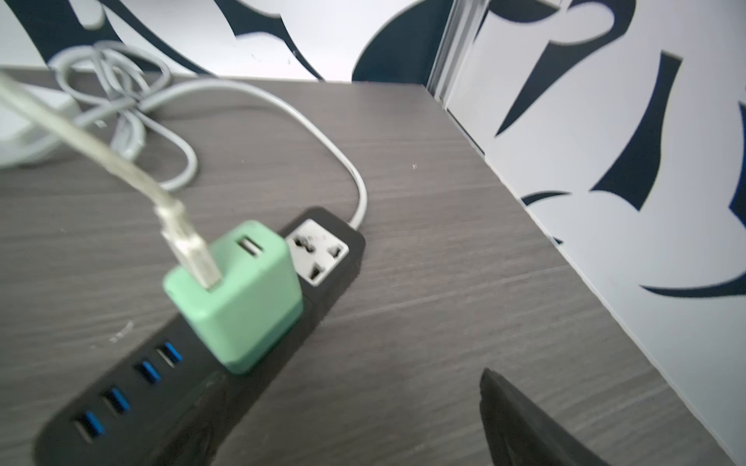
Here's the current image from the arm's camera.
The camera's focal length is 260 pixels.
how do i move the hand so it points straight at the teal plug adapter, left/right and up/down
Report lengths in m. Positive means right and up.
[-0.046, 0.018]

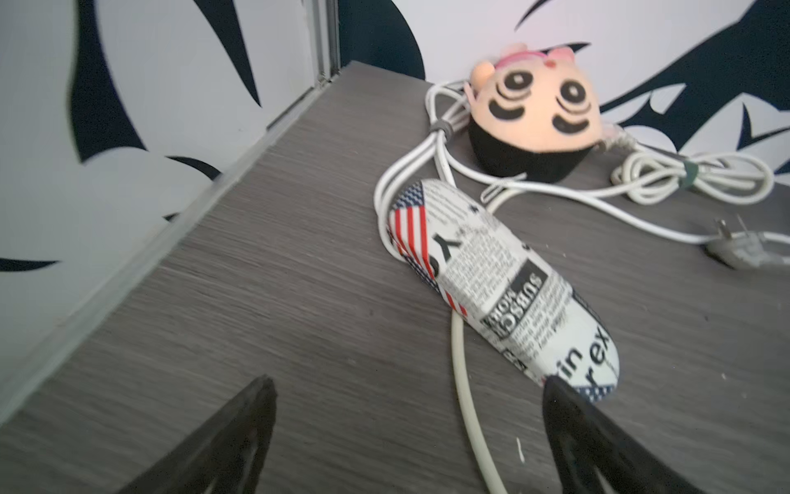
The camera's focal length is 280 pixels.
how do i move the hand so it points straight at the black strip near (103, 129), left/right and up/down
Report lengths in m. Use signs: + is right and up.
[-0.204, 0.065]

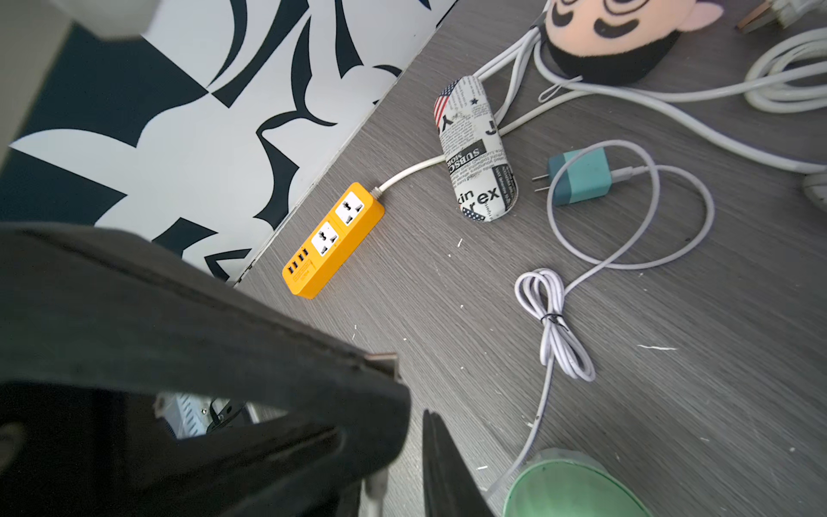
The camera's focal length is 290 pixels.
how do i move the hand so it points straight at the plush doll, left/right and up/down
Report lengths in m. Positive means right and up.
[0.177, 0.136]

